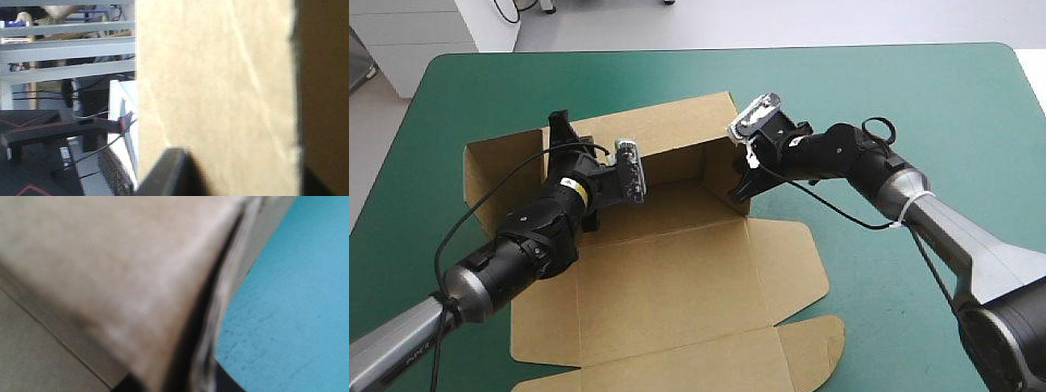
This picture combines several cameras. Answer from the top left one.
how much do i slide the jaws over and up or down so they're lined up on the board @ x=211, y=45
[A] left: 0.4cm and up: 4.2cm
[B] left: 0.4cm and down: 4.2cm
[A]
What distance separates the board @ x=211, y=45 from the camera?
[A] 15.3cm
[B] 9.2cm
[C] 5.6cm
[B]
